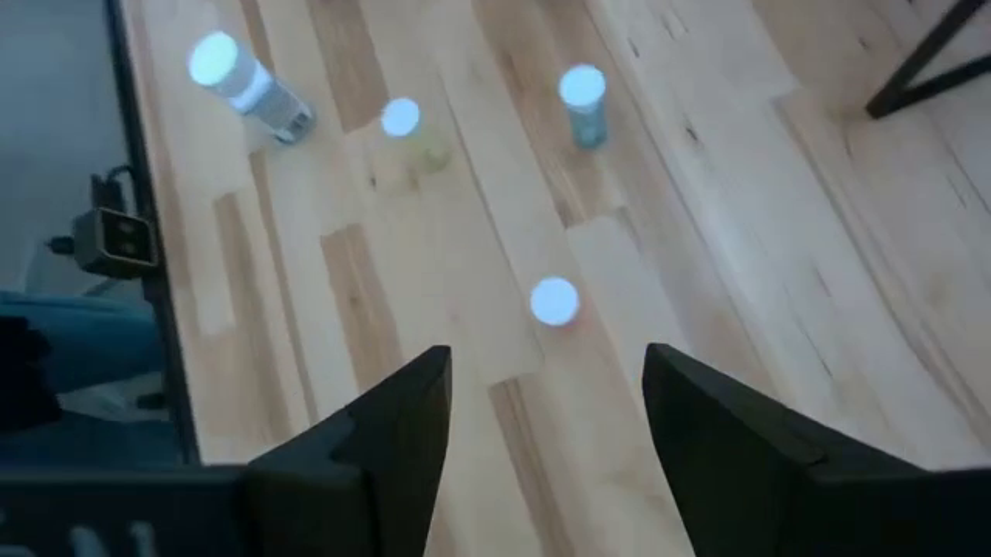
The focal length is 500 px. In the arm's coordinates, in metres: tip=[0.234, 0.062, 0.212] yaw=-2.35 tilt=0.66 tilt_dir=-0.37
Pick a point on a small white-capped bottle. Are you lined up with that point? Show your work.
Small white-capped bottle: at (228, 70)
Going straight down, the gripper lands at: (622, 391)
Offset right in the picture: about -0.243 m
Offset up in the picture: about 0.209 m
Picture right, in the arm's axes = (cos(yaw), sin(yaw)) = (cos(-2.35), sin(-2.35)) = (-0.703, -0.711)
Picture up, in the arm's axes = (-sin(yaw), cos(yaw)) = (0.711, -0.703)
Move = offset right * picture right + offset up * picture up = -0.243 * (-0.703, -0.711) + 0.209 * (0.711, -0.703) = (0.319, 0.026) m
Goal = tip + move = (0.234, 0.062) + (0.319, 0.026) = (0.553, 0.088) m
Distance to move = sqrt(0.319^2 + 0.026^2) = 0.320 m
Lined up (within 0.02 m)? 0.320 >= 0.02, so no
